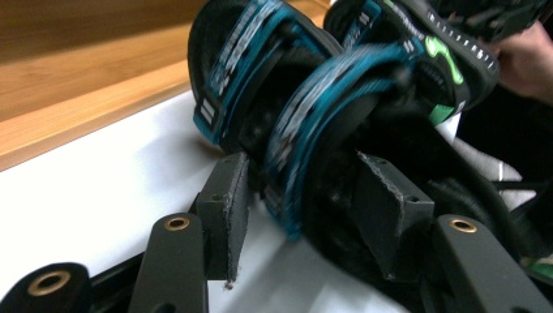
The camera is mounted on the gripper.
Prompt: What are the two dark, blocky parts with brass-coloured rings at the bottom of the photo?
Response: They look like the jaws of the gripper that the camera is mounted on.

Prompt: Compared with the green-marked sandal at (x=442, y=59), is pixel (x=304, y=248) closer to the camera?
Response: yes

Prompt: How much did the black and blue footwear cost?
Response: Can't tell from the photo.

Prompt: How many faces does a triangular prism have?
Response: Five faces.

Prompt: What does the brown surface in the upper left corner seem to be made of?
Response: It seems to be made of wood, with the grain visible.

